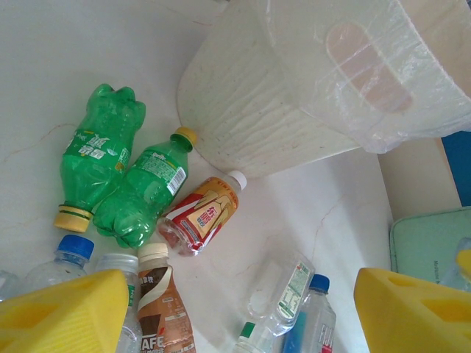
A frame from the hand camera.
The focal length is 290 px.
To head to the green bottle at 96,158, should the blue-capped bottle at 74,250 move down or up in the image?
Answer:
up
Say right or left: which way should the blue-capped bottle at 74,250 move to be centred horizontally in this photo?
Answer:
right
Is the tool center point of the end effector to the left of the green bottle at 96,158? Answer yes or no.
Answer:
No.
